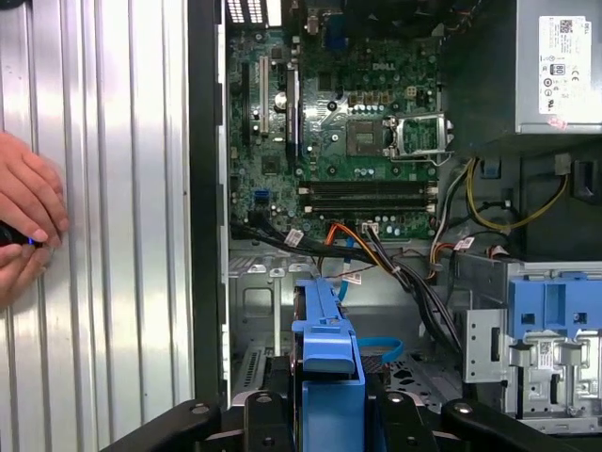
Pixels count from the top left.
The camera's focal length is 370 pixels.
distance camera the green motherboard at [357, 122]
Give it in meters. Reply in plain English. In this image, the depth of the green motherboard at [357, 122] is roughly 0.43 meters.
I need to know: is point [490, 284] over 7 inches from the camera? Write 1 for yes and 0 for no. 1
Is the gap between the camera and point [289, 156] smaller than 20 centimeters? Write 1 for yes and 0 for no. 0
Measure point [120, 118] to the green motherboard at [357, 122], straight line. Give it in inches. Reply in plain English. Between point [120, 118] and the green motherboard at [357, 122], the distance is 11 inches.
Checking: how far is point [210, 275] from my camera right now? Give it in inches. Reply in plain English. Seen from the camera, point [210, 275] lies at a depth of 11 inches.
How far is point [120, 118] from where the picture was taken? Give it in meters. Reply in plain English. Relative to the camera, point [120, 118] sits at a depth of 0.45 meters.
